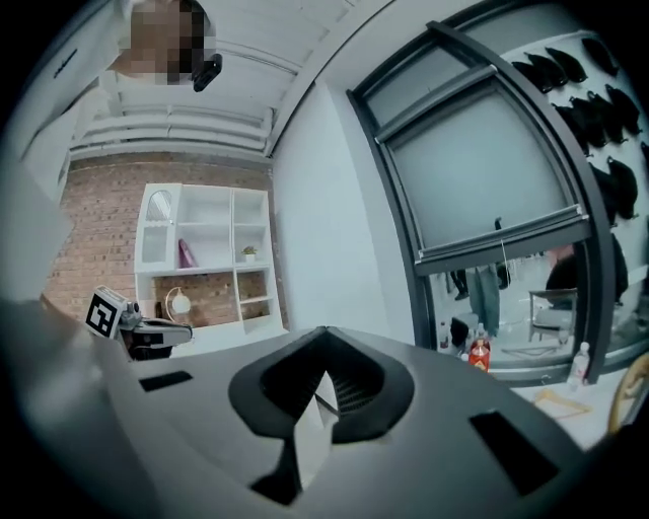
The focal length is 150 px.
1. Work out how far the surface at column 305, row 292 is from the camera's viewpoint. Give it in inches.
It's 42.8 in away.
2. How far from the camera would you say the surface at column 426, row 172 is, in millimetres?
Somewhere near 705 mm.
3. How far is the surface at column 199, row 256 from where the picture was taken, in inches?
Depth: 40.5 in.
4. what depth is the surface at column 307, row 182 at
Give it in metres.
Roughly 1.023 m from the viewpoint.
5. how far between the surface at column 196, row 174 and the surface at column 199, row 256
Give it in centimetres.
approx 86.9 cm
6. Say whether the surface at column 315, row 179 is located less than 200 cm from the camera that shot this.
yes
